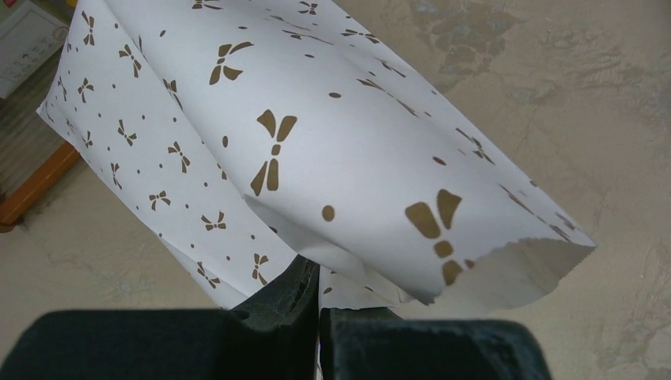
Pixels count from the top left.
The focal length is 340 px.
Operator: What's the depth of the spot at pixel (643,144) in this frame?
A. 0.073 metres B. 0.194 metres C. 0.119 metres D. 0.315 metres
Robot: D
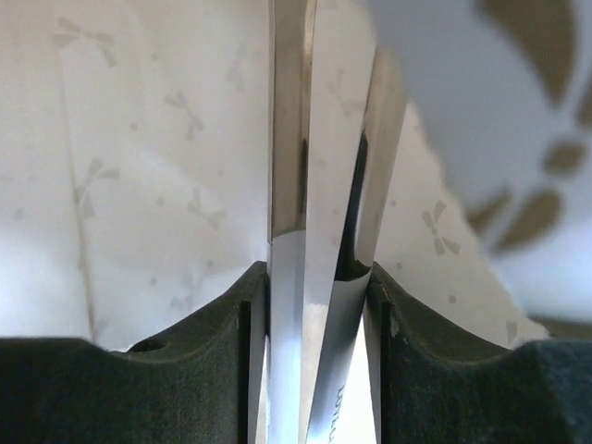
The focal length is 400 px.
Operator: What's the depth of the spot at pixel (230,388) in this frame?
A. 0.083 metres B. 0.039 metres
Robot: A
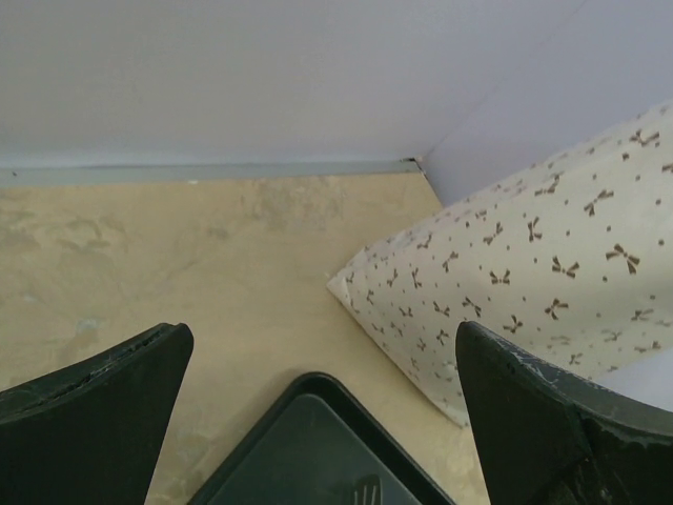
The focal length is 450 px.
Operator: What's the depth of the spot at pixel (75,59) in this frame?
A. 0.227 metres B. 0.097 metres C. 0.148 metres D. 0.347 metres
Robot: D
